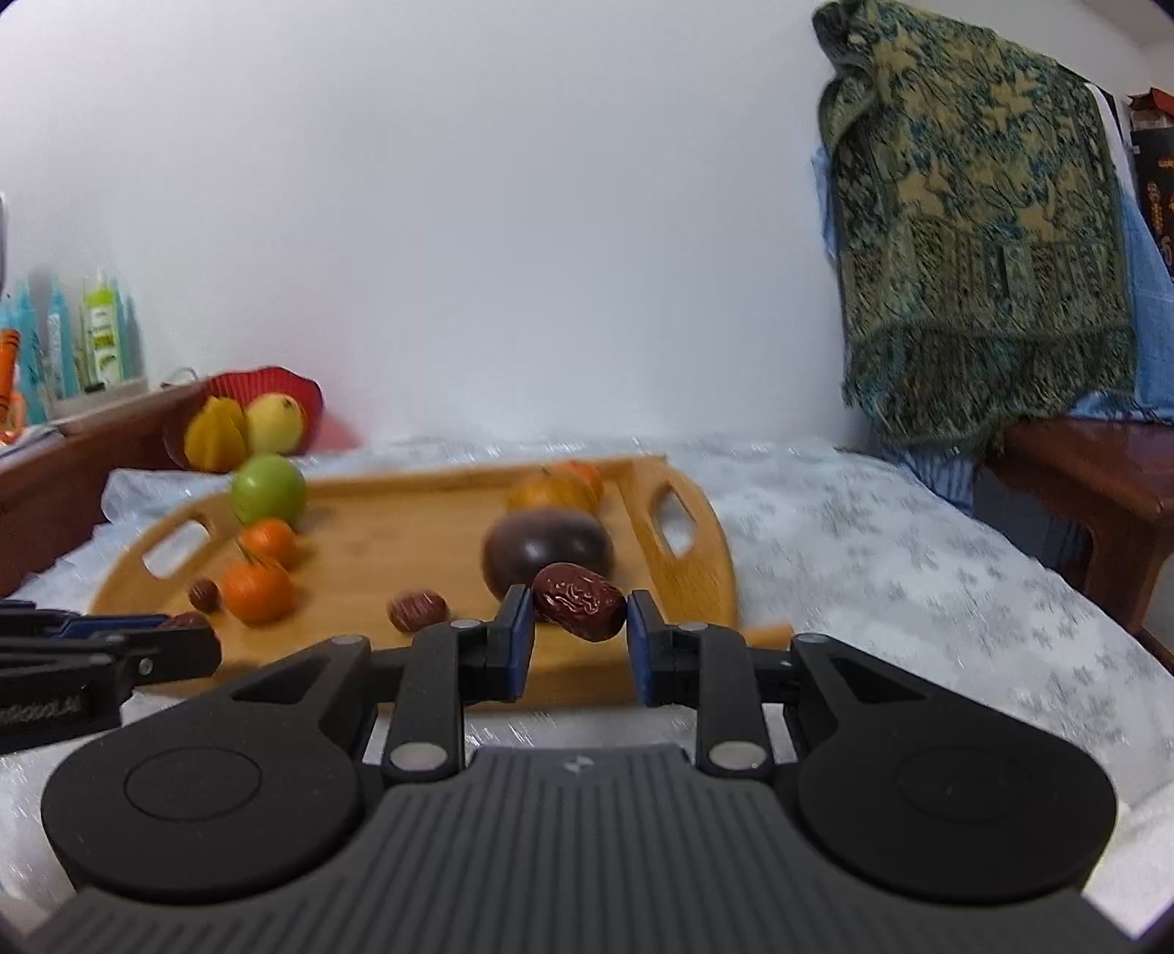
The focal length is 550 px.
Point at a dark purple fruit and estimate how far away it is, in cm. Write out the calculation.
Position in the image: (523, 541)
Edge pixels: (482, 560), (606, 533)
Size in the image = √((606 - 482)² + (560 - 533)²) = 127 px
True size ≈ 6.0 cm
Distance = focal length · true size / size in the image = 550 · 6.0 / 127 = 26.0 cm
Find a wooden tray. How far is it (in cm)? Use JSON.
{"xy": [376, 538], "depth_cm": 35.1}
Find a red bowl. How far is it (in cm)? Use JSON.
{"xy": [242, 385], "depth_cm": 66.2}
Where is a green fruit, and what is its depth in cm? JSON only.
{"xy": [266, 488], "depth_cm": 33.7}
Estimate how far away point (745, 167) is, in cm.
63.2
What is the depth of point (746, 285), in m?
0.682
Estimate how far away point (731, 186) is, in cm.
64.1
